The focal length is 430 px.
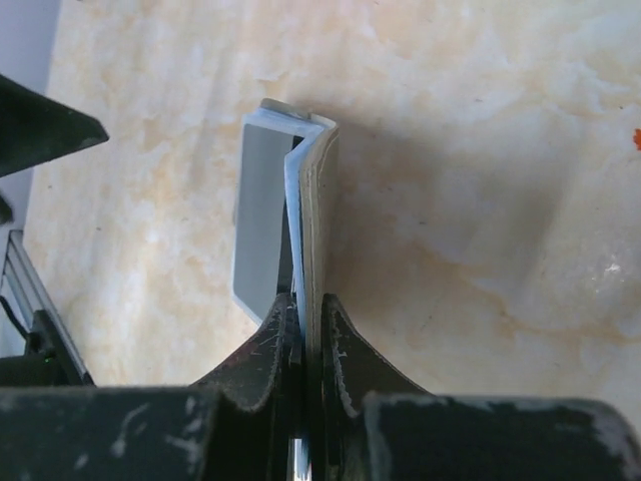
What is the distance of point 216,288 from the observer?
0.276 m

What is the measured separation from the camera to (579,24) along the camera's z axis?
14.0 centimetres

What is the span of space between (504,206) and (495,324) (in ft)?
0.138

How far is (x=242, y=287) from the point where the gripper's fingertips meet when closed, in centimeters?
7.1

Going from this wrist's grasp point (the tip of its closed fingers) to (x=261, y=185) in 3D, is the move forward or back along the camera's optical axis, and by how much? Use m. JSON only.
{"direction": "forward", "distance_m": 0.041}

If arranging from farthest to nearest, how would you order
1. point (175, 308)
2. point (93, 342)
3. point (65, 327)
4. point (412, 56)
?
point (65, 327), point (93, 342), point (175, 308), point (412, 56)

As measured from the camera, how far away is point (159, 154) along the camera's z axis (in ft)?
1.107

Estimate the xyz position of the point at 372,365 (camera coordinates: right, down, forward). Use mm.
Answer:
(10, 25, 85)

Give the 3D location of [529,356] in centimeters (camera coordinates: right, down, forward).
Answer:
(7.1, 4.0, 14.6)

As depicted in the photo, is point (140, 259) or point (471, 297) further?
point (140, 259)

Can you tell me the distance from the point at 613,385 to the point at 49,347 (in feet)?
1.711

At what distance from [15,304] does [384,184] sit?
639 mm

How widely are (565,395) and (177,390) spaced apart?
0.143m

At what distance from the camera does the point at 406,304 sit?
181 mm

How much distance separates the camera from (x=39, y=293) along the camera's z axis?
54.4 cm

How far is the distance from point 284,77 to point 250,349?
184 mm

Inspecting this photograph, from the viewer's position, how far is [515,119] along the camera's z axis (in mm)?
153

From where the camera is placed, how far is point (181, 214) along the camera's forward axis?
1.016 feet

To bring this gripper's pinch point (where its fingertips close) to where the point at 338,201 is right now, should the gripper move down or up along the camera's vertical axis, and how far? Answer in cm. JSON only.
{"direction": "up", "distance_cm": 4.0}

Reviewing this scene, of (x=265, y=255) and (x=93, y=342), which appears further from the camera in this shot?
(x=93, y=342)

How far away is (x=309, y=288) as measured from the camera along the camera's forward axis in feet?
0.344

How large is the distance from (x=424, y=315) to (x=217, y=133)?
7.22 inches

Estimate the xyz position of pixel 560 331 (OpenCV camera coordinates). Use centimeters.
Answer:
(7.9, 3.0, 14.0)

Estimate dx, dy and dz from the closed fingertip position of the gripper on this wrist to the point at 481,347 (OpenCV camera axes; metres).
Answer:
(0.062, 0.018, 0.009)

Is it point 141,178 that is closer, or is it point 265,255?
point 265,255

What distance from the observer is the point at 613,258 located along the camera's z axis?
131 mm

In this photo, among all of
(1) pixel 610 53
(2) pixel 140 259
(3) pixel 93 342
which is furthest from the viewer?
(3) pixel 93 342
